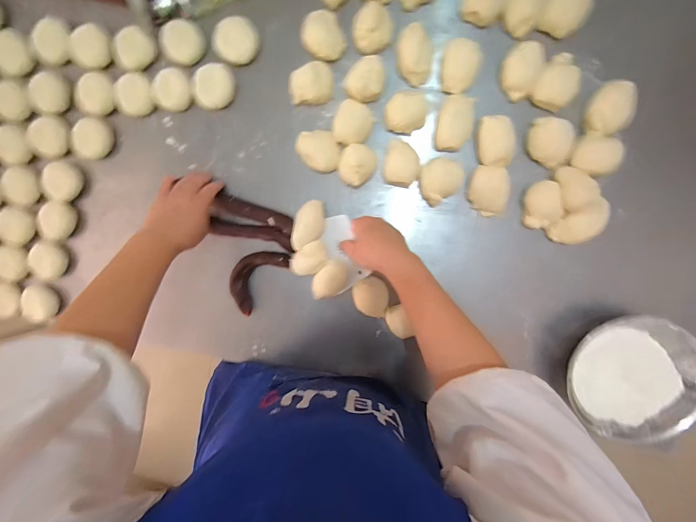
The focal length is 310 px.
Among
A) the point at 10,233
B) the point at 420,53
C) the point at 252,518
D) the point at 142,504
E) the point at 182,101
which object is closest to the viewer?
the point at 252,518

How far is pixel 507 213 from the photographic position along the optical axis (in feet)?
1.665

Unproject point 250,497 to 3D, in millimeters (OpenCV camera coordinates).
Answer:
(-62, 150, 195)

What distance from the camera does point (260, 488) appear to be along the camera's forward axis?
204mm

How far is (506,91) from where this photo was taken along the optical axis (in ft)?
1.569

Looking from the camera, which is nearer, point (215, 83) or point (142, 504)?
point (142, 504)

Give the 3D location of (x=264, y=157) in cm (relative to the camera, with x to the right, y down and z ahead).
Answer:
(-14.4, -17.9, 53.1)

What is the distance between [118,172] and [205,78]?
0.240m

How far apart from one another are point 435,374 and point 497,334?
0.214 m

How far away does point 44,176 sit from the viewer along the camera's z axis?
1.814 ft

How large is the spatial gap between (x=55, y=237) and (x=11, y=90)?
0.280 meters

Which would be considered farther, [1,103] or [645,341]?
[1,103]

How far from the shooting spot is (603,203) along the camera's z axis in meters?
0.439

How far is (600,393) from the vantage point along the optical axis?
48.3 centimetres

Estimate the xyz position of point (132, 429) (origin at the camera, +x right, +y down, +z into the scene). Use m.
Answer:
(-0.195, 0.152, 0.277)

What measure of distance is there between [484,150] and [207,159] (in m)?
0.460

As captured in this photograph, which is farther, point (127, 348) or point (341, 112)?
point (341, 112)

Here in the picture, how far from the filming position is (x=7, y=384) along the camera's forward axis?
0.228 metres

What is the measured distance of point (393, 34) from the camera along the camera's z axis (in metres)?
0.492

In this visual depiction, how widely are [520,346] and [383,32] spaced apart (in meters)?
0.545

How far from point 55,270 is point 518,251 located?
83.7 cm

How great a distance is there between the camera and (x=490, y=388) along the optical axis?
30.3cm

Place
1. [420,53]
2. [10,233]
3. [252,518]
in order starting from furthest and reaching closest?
[10,233], [420,53], [252,518]
